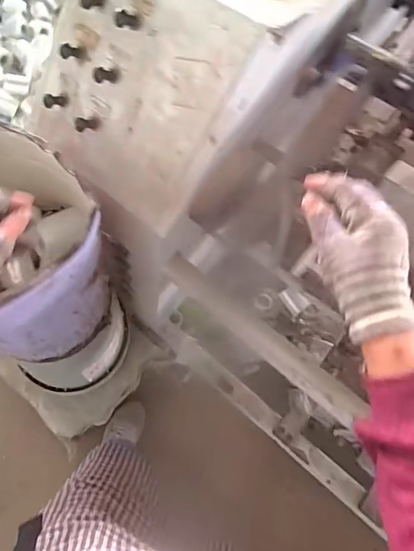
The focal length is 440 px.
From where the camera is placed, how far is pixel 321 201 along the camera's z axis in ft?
1.36

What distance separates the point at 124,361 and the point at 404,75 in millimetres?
895

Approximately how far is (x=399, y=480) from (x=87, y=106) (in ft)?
1.92

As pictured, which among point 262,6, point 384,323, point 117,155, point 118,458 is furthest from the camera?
point 118,458

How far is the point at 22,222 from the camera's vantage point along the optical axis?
402 mm

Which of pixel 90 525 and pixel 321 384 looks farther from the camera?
pixel 321 384

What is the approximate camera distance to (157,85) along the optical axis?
58.4cm

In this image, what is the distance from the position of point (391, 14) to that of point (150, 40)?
0.83 metres

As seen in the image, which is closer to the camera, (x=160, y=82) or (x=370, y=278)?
(x=370, y=278)

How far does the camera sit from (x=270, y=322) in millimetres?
1446

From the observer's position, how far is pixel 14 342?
0.63 m

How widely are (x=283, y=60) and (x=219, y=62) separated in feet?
0.26

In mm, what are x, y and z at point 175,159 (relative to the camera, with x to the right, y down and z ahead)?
(-46, -166, 611)

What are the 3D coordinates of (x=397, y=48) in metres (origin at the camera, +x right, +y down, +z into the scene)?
(0.499, -0.610, 1.208)

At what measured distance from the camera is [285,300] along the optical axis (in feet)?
4.69

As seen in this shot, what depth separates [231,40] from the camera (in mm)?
530

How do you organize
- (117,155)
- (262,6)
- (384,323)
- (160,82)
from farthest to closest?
1. (117,155)
2. (160,82)
3. (262,6)
4. (384,323)

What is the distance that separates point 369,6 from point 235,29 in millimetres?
346

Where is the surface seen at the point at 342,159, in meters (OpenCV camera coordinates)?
(0.229, -0.205, 0.791)

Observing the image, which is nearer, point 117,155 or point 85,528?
point 85,528

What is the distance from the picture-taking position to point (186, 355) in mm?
1245

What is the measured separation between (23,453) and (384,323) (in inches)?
45.98

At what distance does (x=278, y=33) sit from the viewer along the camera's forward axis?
50.8cm
